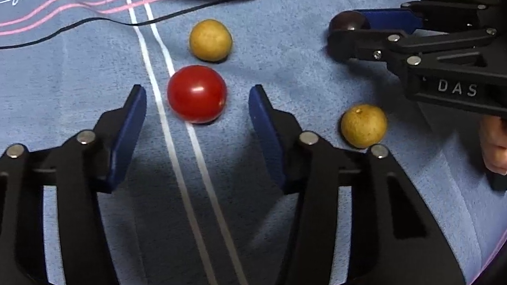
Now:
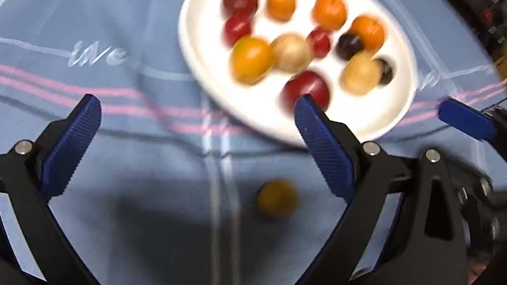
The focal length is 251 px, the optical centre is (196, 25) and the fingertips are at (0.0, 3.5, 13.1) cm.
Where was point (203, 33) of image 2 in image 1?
out of view
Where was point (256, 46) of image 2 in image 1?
out of view
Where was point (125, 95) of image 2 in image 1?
[55, 0]
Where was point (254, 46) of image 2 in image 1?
out of view
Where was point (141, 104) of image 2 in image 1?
[69, 2]
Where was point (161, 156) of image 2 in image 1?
[92, 34]
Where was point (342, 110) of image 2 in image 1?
out of view
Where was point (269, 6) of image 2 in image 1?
out of view
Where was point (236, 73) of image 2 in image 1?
out of view
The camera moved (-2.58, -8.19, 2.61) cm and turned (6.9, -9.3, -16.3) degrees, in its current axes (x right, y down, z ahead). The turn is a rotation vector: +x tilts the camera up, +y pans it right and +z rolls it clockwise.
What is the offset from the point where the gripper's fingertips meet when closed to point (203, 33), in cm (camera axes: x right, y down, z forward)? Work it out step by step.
Same point in image 1: out of view, so can't triangulate
Depth by eye ≈ 24.2 cm
Right of the camera = (x - centre x) · depth / focal length = (203 - 196) · 24.2 / 251 = 0.7 cm
Down from the camera = (y - centre y) · depth / focal length = (33 - 25) · 24.2 / 251 = 0.8 cm
Offset = (right, down, depth) - fingertips = (0.7, 0.8, 24.2) - (0.0, 3.5, 13.1) = (0.7, -2.7, 11.1) cm
Between the fingers? no
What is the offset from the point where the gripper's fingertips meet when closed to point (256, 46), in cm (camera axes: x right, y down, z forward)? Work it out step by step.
Same point in image 1: out of view, so can't triangulate
Depth by eye ≈ 19.5 cm
Right of the camera ≈ 4.8 cm
Down from the camera ≈ 1.7 cm
Offset = (right, down, depth) - fingertips = (4.8, 1.7, 19.5) - (0.0, 3.5, 13.1) = (4.8, -1.8, 6.4) cm
Between the fingers? no
